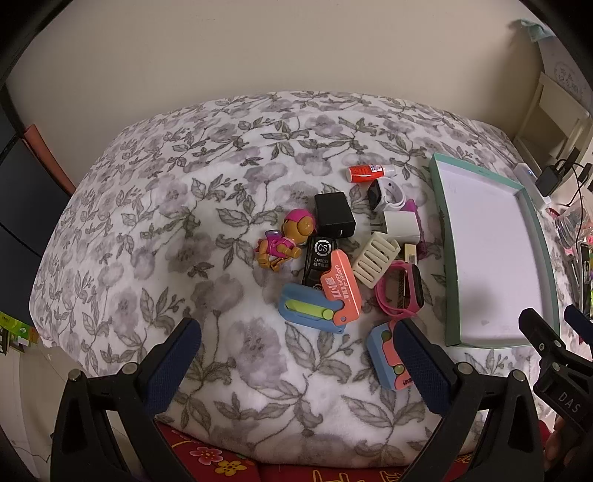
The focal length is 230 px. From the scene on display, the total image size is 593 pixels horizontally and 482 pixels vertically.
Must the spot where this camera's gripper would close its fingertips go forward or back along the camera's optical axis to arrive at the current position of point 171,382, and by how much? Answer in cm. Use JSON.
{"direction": "back", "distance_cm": 5.9}

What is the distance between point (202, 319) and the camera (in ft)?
0.778

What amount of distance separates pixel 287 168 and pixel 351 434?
1.168 feet

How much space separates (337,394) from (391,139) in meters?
0.405

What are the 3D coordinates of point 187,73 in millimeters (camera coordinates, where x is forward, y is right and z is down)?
(439, -306, -513)

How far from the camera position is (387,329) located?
0.655 ft

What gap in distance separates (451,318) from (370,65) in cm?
55.8

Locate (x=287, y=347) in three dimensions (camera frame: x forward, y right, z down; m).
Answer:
(0.217, -0.008, 0.094)

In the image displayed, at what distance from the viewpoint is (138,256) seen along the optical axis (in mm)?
285

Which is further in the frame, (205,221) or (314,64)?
(314,64)

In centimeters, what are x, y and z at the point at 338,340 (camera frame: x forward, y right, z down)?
(21.6, 4.4, 8.7)

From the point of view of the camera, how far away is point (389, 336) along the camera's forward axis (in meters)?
0.196

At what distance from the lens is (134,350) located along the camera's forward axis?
0.725ft

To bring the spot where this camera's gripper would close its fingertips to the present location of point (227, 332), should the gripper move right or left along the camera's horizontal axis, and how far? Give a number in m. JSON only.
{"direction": "left", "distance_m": 0.074}

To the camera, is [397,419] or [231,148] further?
[231,148]

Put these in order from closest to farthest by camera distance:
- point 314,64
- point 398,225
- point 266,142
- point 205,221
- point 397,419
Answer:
point 397,419
point 398,225
point 205,221
point 266,142
point 314,64

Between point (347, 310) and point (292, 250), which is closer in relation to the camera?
point (347, 310)

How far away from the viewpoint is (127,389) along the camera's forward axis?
0.165 ft

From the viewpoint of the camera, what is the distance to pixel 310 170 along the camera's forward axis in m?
0.328

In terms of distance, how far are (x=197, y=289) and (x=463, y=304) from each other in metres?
0.320

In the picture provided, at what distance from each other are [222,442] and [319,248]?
0.236 m

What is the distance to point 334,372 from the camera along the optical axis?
0.663ft

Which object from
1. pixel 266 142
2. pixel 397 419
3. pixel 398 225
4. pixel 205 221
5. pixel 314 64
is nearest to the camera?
pixel 397 419

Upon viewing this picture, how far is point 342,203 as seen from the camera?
0.857 feet

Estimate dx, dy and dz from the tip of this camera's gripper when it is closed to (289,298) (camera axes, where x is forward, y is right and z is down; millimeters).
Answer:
(88, -5, 8)

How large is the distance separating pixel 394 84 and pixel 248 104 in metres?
0.368

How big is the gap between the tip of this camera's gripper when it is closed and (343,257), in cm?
9.2
